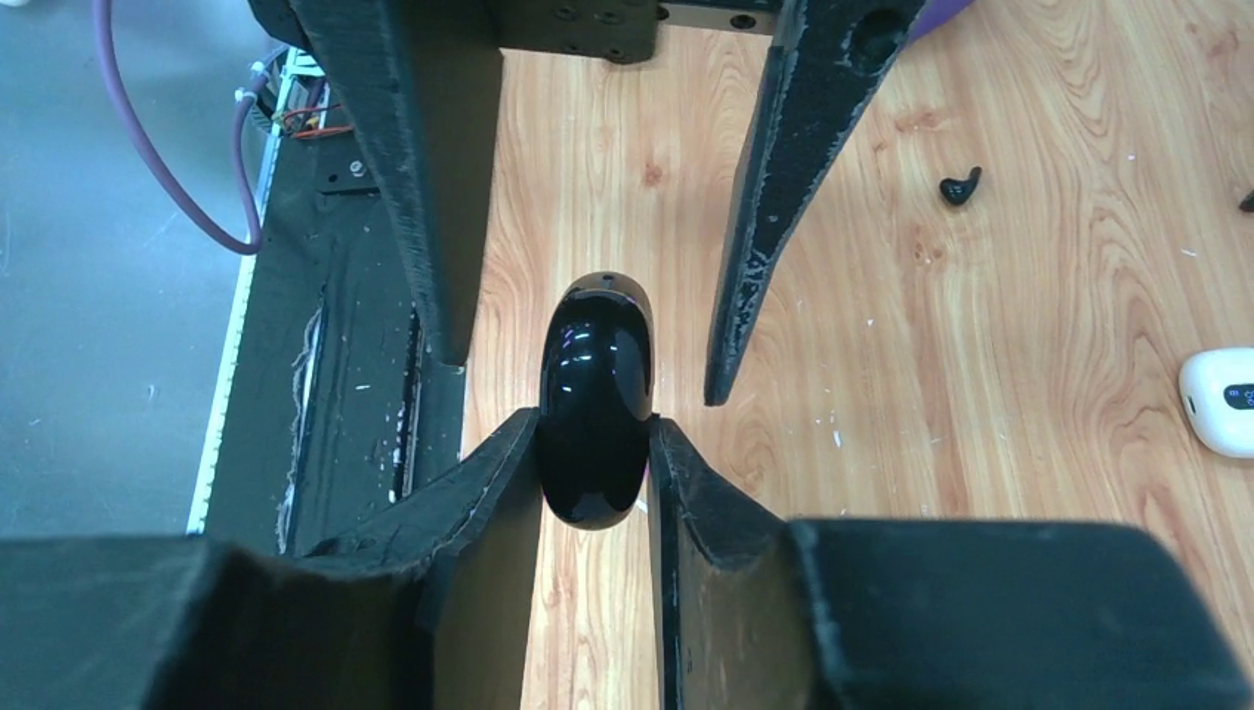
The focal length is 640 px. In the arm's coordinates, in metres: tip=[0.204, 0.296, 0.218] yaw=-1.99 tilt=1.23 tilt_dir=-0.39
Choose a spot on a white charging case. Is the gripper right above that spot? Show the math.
White charging case: at (1216, 373)
Going straight down, the gripper lands at: (595, 428)
Gap right in the image ≈ 0.275 m
Gap up in the image ≈ 0.058 m
Image right, in the arm's axes = (cos(yaw), sin(yaw)) = (cos(-1.99), sin(-1.99)) = (-0.407, -0.913)
Image up, in the arm's axes = (-sin(yaw), cos(yaw)) = (0.913, -0.407)
Move = gap right × image right + gap up × image up = 0.275 × (-0.407, -0.913) + 0.058 × (0.913, -0.407) = (-0.059, -0.275) m
New position = tip + move = (0.204, 0.296) + (-0.059, -0.275) = (0.145, 0.021) m
Distance to move = √((-0.059)² + (-0.275)²) = 0.281 m
Lined up (within 0.02 m)? 0.281 ≥ 0.02, so no
